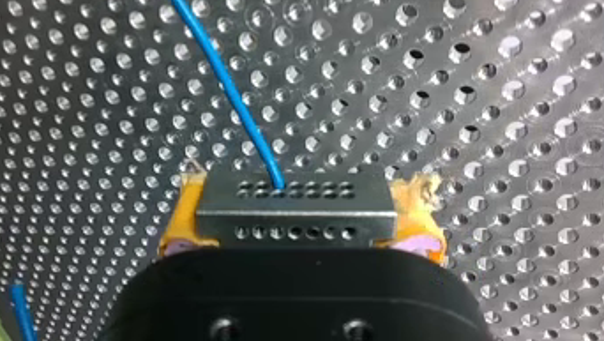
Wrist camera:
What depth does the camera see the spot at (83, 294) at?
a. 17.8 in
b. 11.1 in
a
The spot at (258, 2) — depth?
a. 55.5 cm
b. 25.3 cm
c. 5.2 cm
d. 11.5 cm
b
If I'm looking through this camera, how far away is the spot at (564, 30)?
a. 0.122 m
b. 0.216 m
b
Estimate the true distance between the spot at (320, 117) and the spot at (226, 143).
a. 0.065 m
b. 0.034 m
a
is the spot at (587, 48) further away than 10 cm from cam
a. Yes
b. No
a
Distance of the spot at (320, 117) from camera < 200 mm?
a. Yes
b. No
b
